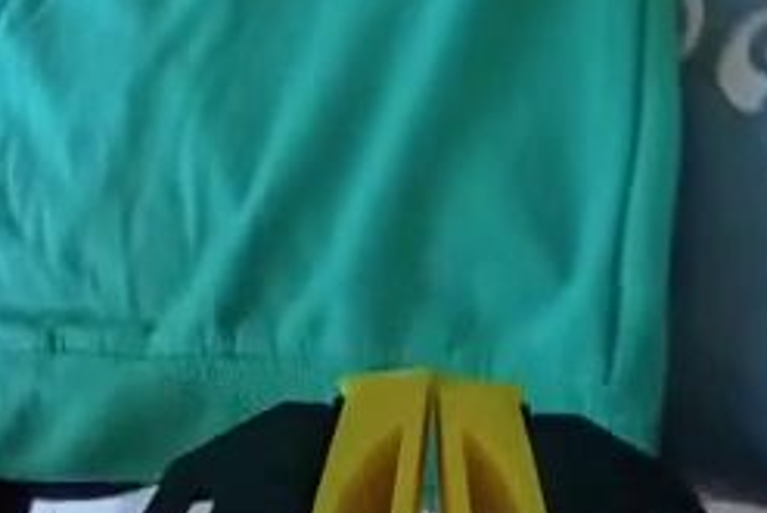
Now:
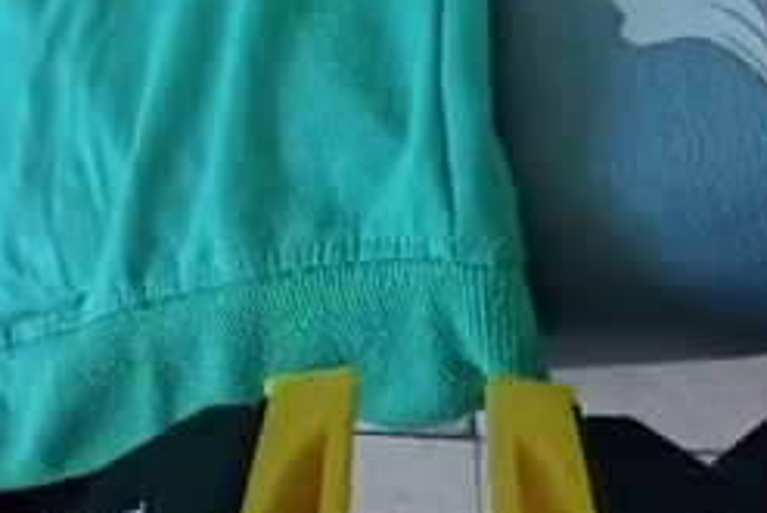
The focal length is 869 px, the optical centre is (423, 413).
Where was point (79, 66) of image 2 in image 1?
[193, 89]
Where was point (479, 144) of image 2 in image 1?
[649, 310]
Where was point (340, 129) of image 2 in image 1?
[496, 249]
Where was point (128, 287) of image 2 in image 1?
[216, 335]
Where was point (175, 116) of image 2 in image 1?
[304, 180]
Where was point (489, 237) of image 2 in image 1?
[638, 400]
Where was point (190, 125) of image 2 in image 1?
[321, 195]
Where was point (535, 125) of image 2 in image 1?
[698, 296]
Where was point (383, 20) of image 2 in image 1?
[566, 153]
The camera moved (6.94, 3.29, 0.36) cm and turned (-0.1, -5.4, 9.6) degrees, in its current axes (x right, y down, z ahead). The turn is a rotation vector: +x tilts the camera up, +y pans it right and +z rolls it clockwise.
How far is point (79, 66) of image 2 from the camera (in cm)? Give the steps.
Match in image 1: (193, 89)
Lens distortion: too large to triangulate
Depth by eye ≈ 36.6 cm
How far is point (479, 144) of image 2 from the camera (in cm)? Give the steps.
Match in image 1: (649, 310)
Lens distortion: small
Corrected for the turn = (649, 310) rotated by (0.1, 5.4, -9.6) degrees = (717, 261)
Shift in x = 717 - 479 = 238 px
Pixels from centre = 717 - 423 = 294 px
Depth = (focal length · move right - pixels from centre · move ahead) / shift = (869 · 6.94 - 294 · 0.36) / 238 = (6030.86 - 105.84) / 238 = 5925.02 / 238 = 24.9 cm
